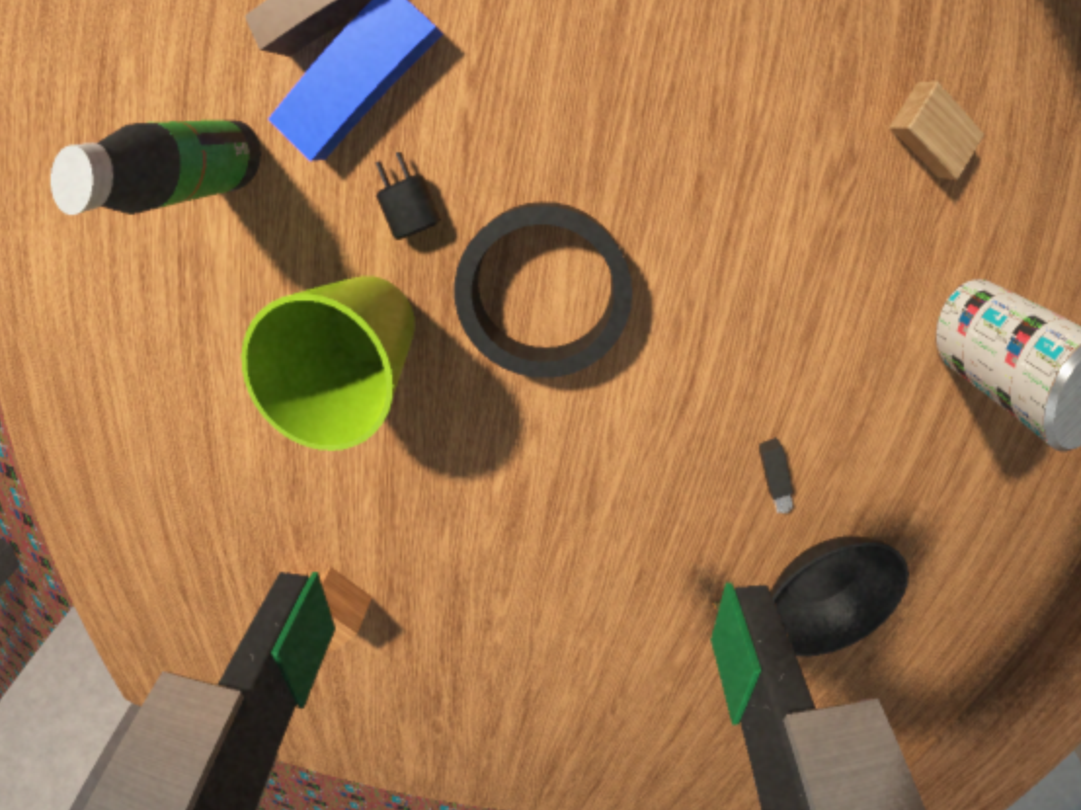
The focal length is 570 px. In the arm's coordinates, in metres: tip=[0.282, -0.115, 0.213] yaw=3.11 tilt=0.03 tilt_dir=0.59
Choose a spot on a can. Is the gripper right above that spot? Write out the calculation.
Can: at (1031, 362)
Going straight down, the gripper lands at: (553, 310)
Gap right in the picture ~ 0.255 m
Gap up in the picture ~ 0.016 m, after correcting for the viewing angle (in raw pixels, the point is below the landing spot)
Picture right, in the arm's axes = (cos(yaw), sin(yaw)) = (cos(3.11), sin(3.11)) = (-1.000, 0.032)
Picture up, in the arm's axes = (-sin(yaw), cos(yaw)) = (-0.032, -1.000)
Move = gap right * picture right + gap up * picture up = 0.255 * (-1.000, 0.032) + 0.016 * (-0.032, -1.000) = (-0.256, -0.008) m
Target = tip + move = (0.282, -0.115) + (-0.256, -0.008) = (0.026, -0.123) m
Distance to move = sqrt((-0.256)**2 + (-0.008)**2) = 0.256 m
Lined up (within 0.02 m)? 0.256 >= 0.02, so no
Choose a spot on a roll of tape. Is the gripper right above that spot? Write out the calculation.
Roll of tape: at (531, 354)
Going straight down, the gripper lands at: (553, 310)
Gap right in the picture ~ -0.011 m
Gap up in the picture ~ -0.022 m
Picture right, in the arm's axes = (cos(yaw), sin(yaw)) = (cos(3.11), sin(3.11)) = (-1.000, 0.032)
Picture up, in the arm's axes = (-sin(yaw), cos(yaw)) = (-0.032, -1.000)
Move = gap right * picture right + gap up * picture up = -0.011 * (-1.000, 0.032) + (-0.022) * (-0.032, -1.000) = (0.012, 0.022) m
Target = tip + move = (0.282, -0.115) + (0.012, 0.022) = (0.294, -0.093) m
Distance to move = sqrt(0.012**2 + 0.022**2) = 0.025 m
Lined up (within 0.02 m)? 0.025 >= 0.02, so no
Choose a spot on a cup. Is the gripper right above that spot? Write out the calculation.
Cup: at (328, 360)
Going straight down, the gripper lands at: (553, 310)
Gap right in the picture ~ -0.133 m
Gap up in the picture ~ -0.024 m
Picture right, in the arm's axes = (cos(yaw), sin(yaw)) = (cos(3.11), sin(3.11)) = (-1.000, 0.032)
Picture up, in the arm's axes = (-sin(yaw), cos(yaw)) = (-0.032, -1.000)
Move = gap right * picture right + gap up * picture up = -0.133 * (-1.000, 0.032) + (-0.024) * (-0.032, -1.000) = (0.134, 0.020) m
Target = tip + move = (0.282, -0.115) + (0.134, 0.020) = (0.416, -0.095) m
Distance to move = sqrt(0.134**2 + 0.020**2) = 0.135 m
Lined up (within 0.02 m)? 0.135 >= 0.02, so no
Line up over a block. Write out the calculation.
Block: at (354, 73)
Going straight down, the gripper lands at: (553, 310)
Gap right in the picture ~ -0.103 m
Gap up in the picture ~ 0.139 m
Picture right, in the arm's axes = (cos(yaw), sin(yaw)) = (cos(3.11), sin(3.11)) = (-1.000, 0.032)
Picture up, in the arm's axes = (-sin(yaw), cos(yaw)) = (-0.032, -1.000)
Move = gap right * picture right + gap up * picture up = -0.103 * (-1.000, 0.032) + 0.139 * (-0.032, -1.000) = (0.099, -0.142) m
Target = tip + move = (0.282, -0.115) + (0.099, -0.142) = (0.381, -0.257) m
Distance to move = sqrt(0.099**2 + (-0.142)**2) = 0.173 m
Already lined up (within 0.02 m)? 0.173 >= 0.02, so no
